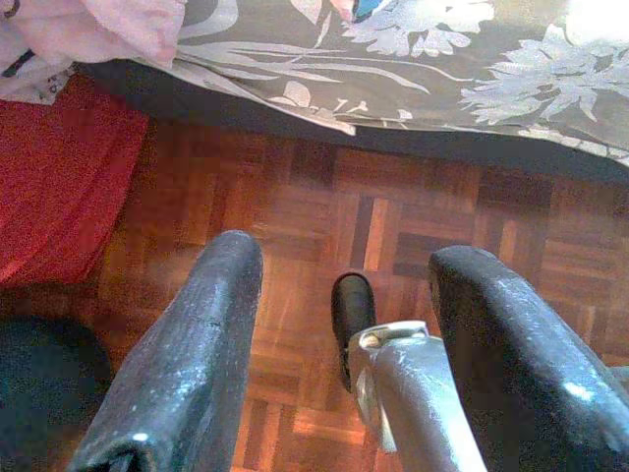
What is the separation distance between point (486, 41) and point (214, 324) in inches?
11.89

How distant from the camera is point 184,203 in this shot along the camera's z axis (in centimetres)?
68.3

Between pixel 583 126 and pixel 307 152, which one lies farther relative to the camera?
pixel 307 152

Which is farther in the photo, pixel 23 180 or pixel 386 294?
pixel 386 294

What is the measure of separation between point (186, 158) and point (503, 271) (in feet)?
2.214

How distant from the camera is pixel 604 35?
0.878ft

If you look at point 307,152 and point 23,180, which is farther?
point 307,152

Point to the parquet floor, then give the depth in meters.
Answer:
[393, 215], 0.683 meters

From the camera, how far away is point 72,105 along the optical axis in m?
0.481

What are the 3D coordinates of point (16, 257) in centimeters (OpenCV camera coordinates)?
(-36.5, 2.3, 46.8)

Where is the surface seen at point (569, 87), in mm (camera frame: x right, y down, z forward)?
(204, -125, 331)

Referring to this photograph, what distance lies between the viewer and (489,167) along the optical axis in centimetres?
68.1

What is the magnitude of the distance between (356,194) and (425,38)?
40.4cm

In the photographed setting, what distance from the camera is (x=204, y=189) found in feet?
2.242

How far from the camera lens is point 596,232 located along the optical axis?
2.242 ft

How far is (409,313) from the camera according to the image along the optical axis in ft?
2.229

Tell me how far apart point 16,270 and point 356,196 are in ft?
1.604

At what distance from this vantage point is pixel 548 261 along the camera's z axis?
2.248 ft
